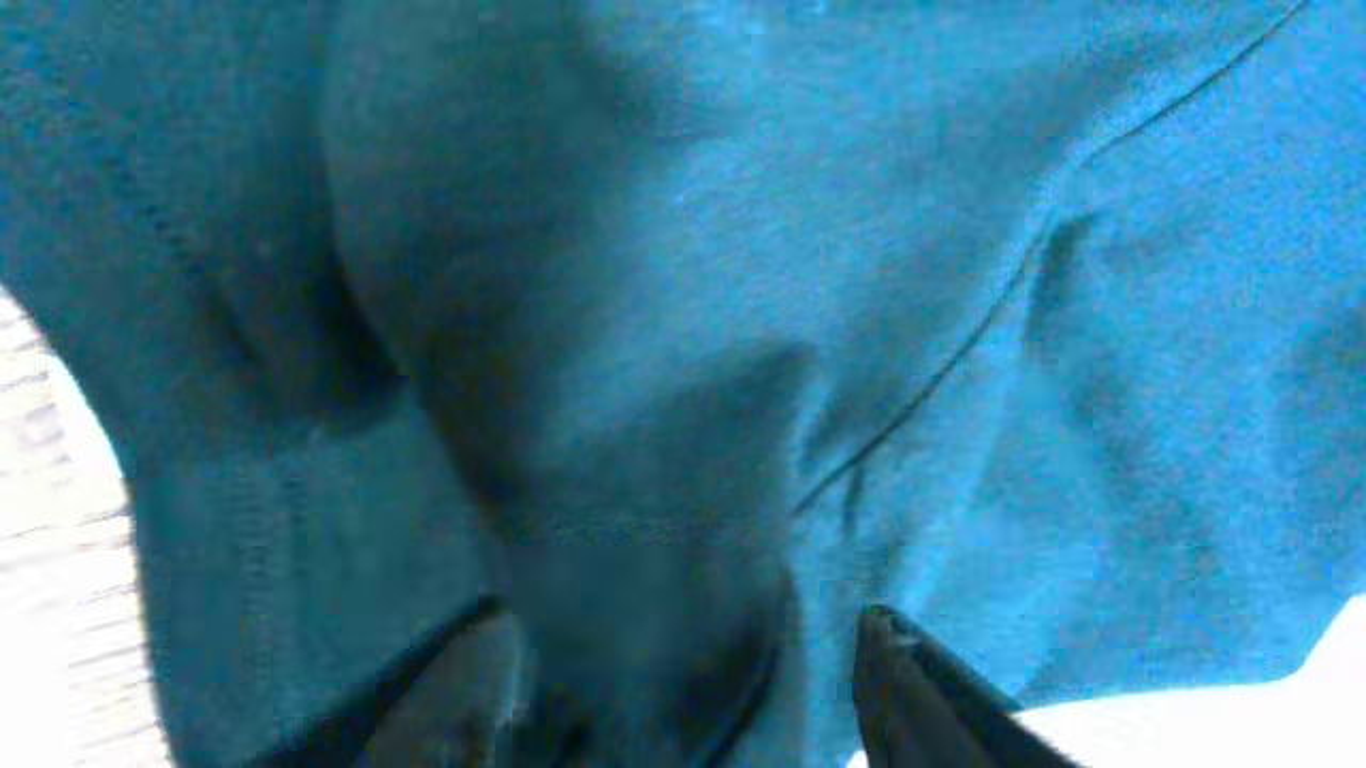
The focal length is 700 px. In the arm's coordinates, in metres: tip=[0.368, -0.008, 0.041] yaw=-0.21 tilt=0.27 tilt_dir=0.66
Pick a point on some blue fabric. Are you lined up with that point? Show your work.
Blue fabric: pixel (699, 321)
Going straight down, the gripper lands at: (646, 516)
Gap right in the image ≈ 0.010 m
Gap up in the image ≈ 0.037 m
Image right, in the arm's axes = (cos(yaw), sin(yaw)) = (cos(-0.21), sin(-0.21)) = (0.978, -0.208)
Image up, in the arm's axes = (-sin(yaw), cos(yaw)) = (0.208, 0.978)
Move = gap right · image right + gap up · image up = 0.010 · (0.978, -0.208) + 0.037 · (0.208, 0.978) = (0.017, 0.034) m
New position = tip + move = (0.368, -0.008) + (0.017, 0.034) = (0.385, 0.026) m
Distance to move = √(0.017² + 0.034²) = 0.038 m
Lined up (within 0.02 m)? 0.038 ≥ 0.02, so no
